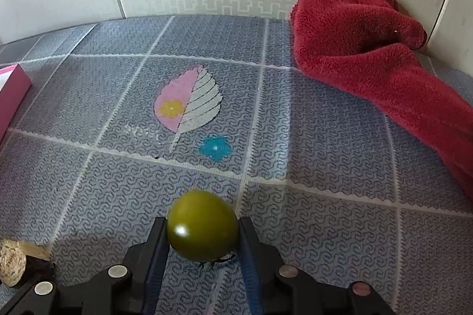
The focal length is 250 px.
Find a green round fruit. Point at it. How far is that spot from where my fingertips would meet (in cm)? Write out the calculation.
Where the fingertips would meet: pixel (204, 226), depth ≈ 12.9 cm
Green round fruit: pixel (201, 222), depth ≈ 10.1 cm
Forward = object depth − fingertip depth = 10.1 − 12.9 = -2.8 cm
Right of the fingertips ≈ -0.1 cm
Down from the fingertips ≈ -1.0 cm
Total distance = √(forward² + right² + down²) = √((-2.8)² + (-0.1)² + (-1.0)²) = 3.0 cm
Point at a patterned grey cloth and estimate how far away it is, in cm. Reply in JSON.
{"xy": [350, 197], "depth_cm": 12.8}
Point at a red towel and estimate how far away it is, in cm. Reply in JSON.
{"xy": [355, 43], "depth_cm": 13.8}
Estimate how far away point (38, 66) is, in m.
0.238
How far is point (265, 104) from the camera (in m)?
0.170
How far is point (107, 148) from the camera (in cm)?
16.3
